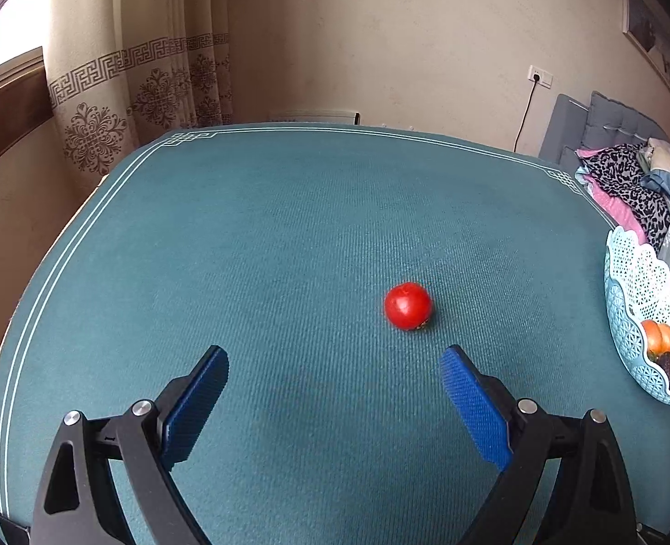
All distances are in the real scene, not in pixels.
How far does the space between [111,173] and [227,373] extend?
13.63 inches

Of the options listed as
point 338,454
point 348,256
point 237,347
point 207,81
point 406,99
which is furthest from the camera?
point 406,99

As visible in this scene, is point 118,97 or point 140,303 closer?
point 140,303

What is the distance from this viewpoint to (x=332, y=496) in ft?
0.358

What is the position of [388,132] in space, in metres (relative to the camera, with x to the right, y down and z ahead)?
(0.082, -0.215, 0.393)

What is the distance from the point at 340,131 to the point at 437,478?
0.415 meters

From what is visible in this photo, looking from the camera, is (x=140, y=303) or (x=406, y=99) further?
(x=406, y=99)

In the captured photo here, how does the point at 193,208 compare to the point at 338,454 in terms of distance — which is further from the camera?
the point at 193,208

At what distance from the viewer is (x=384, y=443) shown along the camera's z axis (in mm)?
129

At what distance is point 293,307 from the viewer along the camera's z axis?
179 mm

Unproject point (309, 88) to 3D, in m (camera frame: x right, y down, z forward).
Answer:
(-0.115, -0.844, 1.095)

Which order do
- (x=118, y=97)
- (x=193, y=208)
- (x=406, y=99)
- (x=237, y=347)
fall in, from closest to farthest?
(x=237, y=347) < (x=193, y=208) < (x=118, y=97) < (x=406, y=99)

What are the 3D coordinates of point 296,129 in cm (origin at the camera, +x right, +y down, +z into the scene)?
(-5.6, -20.8, 37.3)

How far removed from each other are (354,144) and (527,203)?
241 mm

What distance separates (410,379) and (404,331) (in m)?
0.033

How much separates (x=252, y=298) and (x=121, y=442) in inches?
5.35

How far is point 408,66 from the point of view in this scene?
1.010m

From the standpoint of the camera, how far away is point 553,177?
37.2 centimetres

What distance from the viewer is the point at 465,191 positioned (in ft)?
0.963

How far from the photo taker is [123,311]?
0.161 metres

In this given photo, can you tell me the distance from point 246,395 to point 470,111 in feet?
5.046

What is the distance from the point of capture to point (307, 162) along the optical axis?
300mm

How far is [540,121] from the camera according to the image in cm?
112.6
